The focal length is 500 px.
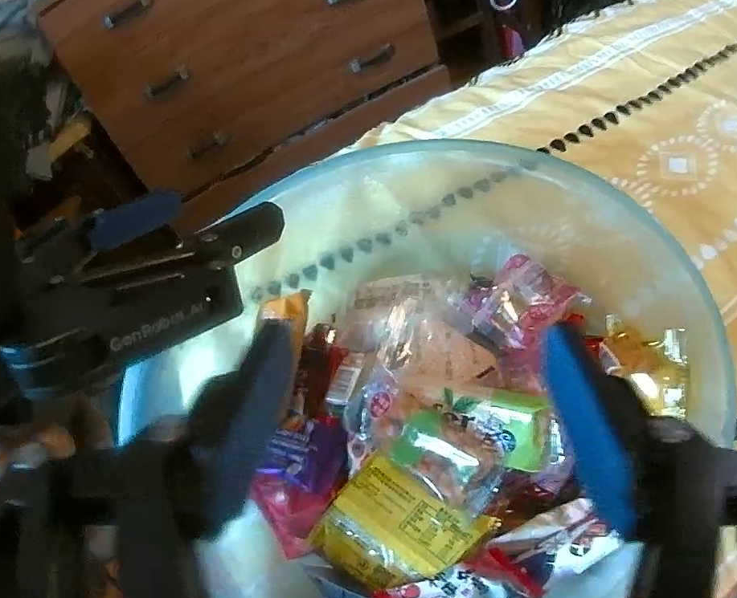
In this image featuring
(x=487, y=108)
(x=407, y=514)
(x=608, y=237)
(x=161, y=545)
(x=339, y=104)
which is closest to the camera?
(x=161, y=545)

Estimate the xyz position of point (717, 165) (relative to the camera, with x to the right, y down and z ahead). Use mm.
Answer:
(335, -116, 377)

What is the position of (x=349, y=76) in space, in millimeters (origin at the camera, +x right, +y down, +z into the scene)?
(-51, -509, 1060)

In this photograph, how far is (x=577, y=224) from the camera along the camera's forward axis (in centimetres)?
31.4

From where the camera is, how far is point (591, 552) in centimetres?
21.2

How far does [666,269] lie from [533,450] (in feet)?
0.432

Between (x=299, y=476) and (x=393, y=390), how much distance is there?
8.4 cm

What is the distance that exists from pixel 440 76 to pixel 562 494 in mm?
1116

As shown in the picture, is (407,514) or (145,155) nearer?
(407,514)

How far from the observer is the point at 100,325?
130 mm

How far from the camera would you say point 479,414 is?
0.803 feet

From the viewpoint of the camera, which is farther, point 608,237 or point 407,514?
point 608,237

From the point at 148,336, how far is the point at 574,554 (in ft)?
0.724

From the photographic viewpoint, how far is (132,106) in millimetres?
900

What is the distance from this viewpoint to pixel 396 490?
25.2cm

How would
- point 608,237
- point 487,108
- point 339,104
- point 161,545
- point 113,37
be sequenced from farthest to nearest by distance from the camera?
point 339,104
point 113,37
point 487,108
point 608,237
point 161,545

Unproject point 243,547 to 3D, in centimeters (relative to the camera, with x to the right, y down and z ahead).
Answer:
(-8.9, 17.8, 31.2)

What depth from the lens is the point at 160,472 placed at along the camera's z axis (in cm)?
7.1

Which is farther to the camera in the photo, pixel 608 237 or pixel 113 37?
pixel 113 37

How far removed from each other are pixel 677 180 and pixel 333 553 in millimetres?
416

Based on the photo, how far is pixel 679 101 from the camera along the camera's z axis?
43.0 centimetres

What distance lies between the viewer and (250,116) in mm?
1034

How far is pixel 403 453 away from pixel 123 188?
40.66 inches
